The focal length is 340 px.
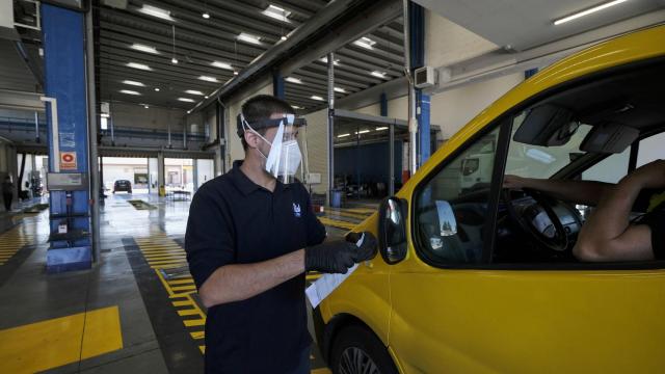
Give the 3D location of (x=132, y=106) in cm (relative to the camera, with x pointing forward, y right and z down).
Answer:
(2567, -1513, -609)

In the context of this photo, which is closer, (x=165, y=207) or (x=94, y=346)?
(x=94, y=346)

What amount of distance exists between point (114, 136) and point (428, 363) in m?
29.2

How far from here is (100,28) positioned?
458 inches

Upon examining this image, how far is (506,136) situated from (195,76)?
726 inches

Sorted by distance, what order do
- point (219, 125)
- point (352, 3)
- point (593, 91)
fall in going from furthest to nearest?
point (219, 125) → point (352, 3) → point (593, 91)

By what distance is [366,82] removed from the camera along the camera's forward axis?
63.2 ft

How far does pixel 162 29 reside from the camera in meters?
11.6

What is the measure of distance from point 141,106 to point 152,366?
27.8 m

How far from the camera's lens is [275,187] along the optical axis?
1477 mm

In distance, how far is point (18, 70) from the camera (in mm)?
15297

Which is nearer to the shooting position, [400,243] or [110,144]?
[400,243]

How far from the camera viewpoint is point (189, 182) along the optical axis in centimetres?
4103

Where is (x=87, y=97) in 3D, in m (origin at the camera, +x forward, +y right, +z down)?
(6.04, -4.35, -1.60)

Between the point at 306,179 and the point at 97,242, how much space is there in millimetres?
6070

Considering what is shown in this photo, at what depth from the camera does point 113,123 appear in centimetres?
2506

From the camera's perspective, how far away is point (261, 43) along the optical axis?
41.5 feet

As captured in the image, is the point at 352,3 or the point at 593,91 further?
the point at 352,3

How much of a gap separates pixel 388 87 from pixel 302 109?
8360 millimetres

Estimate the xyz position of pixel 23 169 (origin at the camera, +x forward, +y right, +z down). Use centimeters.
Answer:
(2205, -2008, -111)

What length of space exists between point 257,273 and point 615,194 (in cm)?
120

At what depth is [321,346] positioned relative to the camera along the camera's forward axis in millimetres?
2195

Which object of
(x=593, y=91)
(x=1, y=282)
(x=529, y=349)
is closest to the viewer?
(x=529, y=349)
